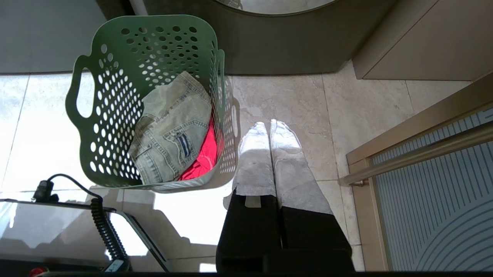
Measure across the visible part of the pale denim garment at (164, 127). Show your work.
True span: about 19.4 cm
Endpoints: (138, 120), (204, 138)
Apparent span = sqrt((204 - 138)^2 + (138 - 120)^2) = 68 px
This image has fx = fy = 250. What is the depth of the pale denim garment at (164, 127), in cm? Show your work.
Depth = focal length * true span / apparent span = 250 * 19.4 / 68 = 71.3 cm
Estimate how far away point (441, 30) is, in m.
0.74
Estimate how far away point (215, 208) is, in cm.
77.2
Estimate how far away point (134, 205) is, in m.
0.75
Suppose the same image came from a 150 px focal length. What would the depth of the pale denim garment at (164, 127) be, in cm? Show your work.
Depth = focal length * true span / apparent span = 150 * 19.4 / 68 = 42.8 cm
